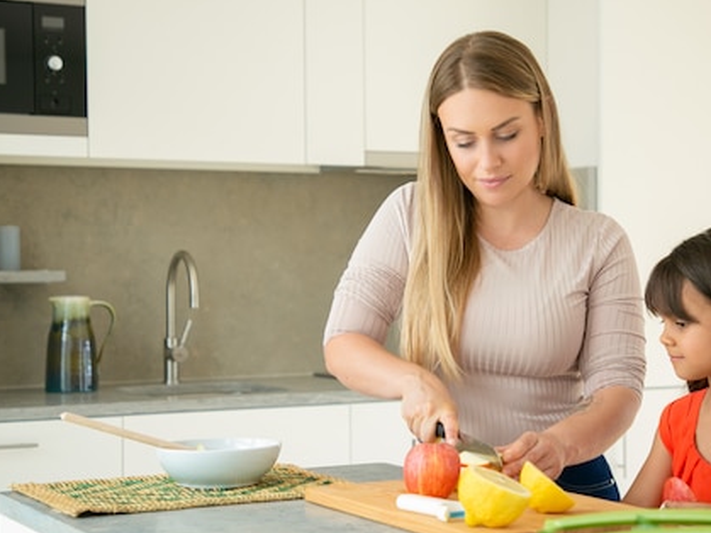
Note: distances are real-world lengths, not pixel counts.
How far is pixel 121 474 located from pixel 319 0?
4.49 feet

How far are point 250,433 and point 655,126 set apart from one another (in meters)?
1.43

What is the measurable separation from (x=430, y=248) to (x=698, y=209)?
75.3 inches

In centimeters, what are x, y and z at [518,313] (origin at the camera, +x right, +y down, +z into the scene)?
(26, 8, 231)

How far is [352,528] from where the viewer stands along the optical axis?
69.6 inches

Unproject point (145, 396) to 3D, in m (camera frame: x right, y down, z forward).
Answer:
(-0.54, 0.34, 3.69)

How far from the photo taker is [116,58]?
3631 millimetres

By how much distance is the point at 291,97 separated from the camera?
382 centimetres

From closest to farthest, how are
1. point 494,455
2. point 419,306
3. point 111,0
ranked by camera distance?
point 494,455
point 419,306
point 111,0

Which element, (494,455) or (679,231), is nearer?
(494,455)

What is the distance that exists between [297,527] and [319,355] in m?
2.51

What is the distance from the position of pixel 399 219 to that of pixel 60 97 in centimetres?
147

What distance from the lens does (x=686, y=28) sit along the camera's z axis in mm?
4014

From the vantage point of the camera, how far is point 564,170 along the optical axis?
240 centimetres

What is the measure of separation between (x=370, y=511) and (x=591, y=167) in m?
2.33

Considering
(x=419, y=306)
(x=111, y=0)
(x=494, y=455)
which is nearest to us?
(x=494, y=455)

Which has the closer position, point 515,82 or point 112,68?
point 515,82

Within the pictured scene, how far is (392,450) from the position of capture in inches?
146

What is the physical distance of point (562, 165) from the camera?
7.84 ft

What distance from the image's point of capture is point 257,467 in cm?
209

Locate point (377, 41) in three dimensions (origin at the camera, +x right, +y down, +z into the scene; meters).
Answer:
(0.06, -0.62, 3.91)

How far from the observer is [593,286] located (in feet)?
7.67

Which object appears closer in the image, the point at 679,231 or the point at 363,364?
the point at 363,364
